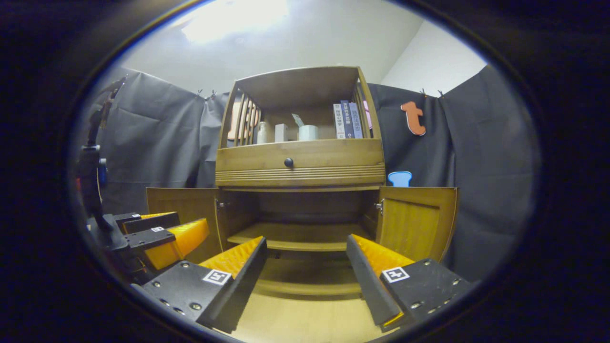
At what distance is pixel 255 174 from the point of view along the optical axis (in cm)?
43.6

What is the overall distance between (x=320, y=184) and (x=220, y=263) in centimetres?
34.7

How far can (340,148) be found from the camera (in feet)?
1.387

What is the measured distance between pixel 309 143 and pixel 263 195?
45.6cm

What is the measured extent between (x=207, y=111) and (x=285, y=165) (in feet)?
3.308

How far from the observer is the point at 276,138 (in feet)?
2.449

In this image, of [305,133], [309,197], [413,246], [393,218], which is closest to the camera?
[413,246]

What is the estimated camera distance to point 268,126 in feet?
2.880

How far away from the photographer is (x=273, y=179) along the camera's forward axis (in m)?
0.427

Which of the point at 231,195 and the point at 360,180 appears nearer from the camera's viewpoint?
the point at 360,180

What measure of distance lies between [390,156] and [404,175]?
162mm

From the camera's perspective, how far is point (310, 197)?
0.725m

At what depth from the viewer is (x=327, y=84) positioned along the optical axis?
66.0 cm

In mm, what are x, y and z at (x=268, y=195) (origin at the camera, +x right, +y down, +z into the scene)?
(-187, 120, 759)

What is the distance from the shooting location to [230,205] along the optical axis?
50.9 cm

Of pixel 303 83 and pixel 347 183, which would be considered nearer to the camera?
pixel 347 183

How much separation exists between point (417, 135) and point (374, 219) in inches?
31.00

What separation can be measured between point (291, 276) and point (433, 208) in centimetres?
70.1

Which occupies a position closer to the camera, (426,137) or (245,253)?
(245,253)

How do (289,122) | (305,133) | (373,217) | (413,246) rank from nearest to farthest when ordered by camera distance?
(413,246), (373,217), (305,133), (289,122)

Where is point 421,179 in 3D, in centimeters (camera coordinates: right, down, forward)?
(75.7, 3.6, 78.0)

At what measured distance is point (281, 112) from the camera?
0.894 m

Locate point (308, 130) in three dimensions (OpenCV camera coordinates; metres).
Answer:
(0.014, -0.202, 0.587)
